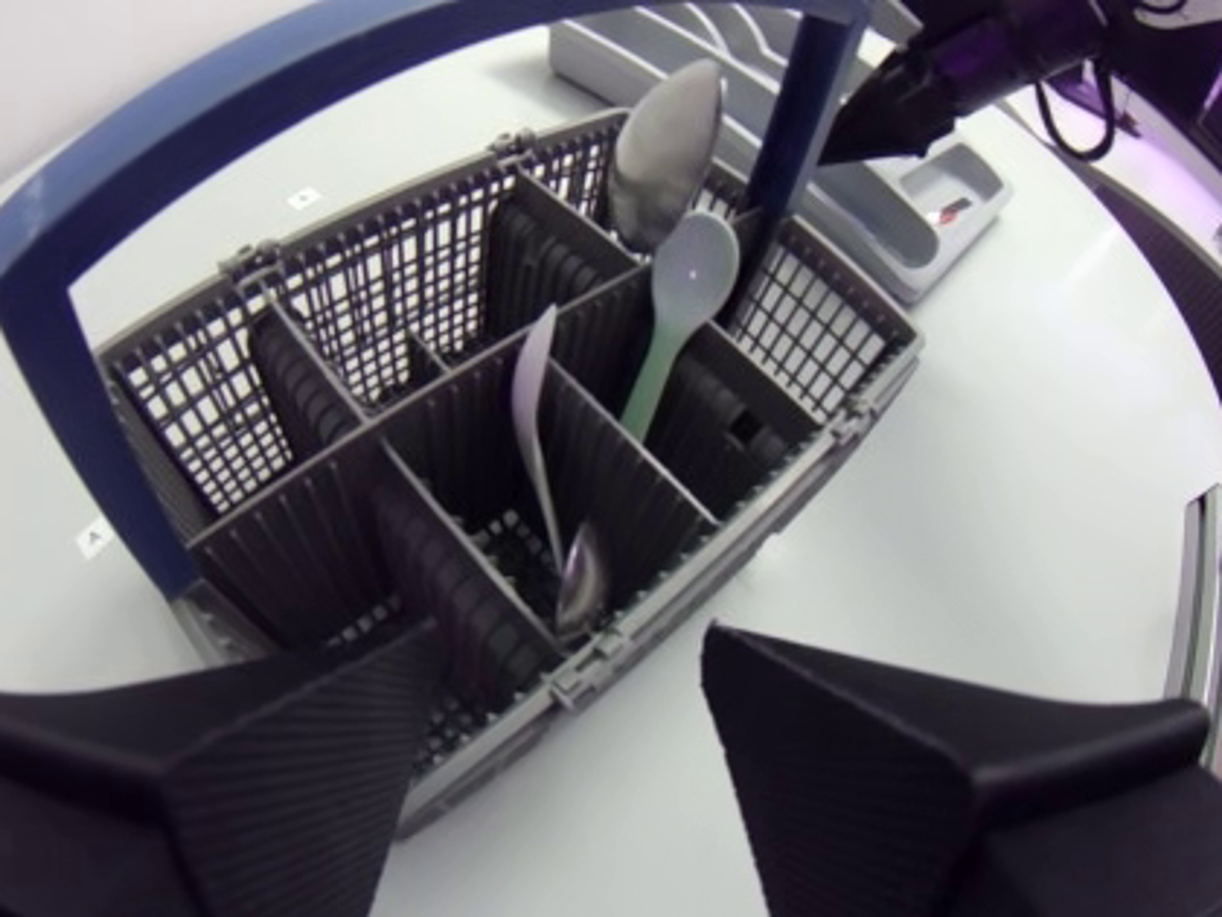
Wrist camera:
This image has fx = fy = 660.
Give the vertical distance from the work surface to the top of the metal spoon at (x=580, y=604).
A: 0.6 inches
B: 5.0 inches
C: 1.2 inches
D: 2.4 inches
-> B
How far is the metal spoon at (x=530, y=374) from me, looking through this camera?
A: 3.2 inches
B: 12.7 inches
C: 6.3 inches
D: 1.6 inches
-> C
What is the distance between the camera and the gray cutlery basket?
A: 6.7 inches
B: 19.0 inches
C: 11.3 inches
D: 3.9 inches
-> A
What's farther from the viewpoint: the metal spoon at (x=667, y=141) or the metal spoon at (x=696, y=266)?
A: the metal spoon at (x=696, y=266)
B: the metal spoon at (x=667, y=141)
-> A
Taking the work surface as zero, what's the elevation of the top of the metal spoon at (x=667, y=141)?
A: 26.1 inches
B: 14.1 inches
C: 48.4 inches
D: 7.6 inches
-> D
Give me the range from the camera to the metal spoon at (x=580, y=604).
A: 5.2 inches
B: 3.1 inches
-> A
